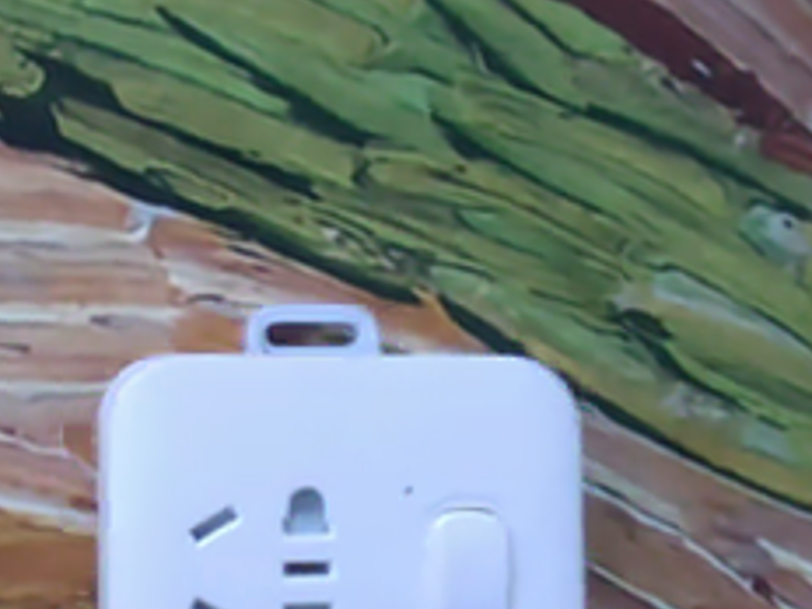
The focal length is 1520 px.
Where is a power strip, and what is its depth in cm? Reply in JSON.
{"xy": [341, 561], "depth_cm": 23.1}
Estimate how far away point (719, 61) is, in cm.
26.3
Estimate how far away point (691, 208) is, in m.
0.264
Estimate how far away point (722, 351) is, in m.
0.265
